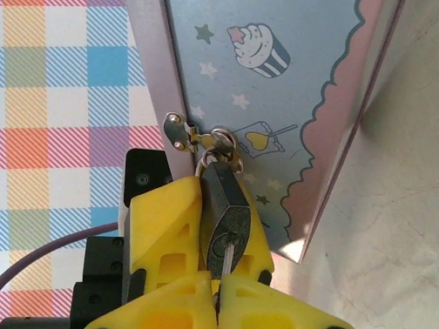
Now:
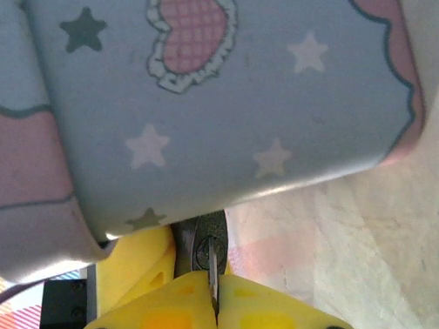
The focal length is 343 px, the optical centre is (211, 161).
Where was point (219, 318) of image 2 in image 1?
on the gripper
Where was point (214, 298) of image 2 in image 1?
on the gripper
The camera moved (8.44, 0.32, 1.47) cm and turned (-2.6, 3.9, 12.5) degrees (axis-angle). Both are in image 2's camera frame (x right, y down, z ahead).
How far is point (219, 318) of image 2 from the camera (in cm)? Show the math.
Same point in image 1: it moves with the camera, so can't triangulate
Depth ~ 6.6 cm
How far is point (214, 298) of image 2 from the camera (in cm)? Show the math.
Same point in image 1: it moves with the camera, so can't triangulate
Depth ~ 7.4 cm
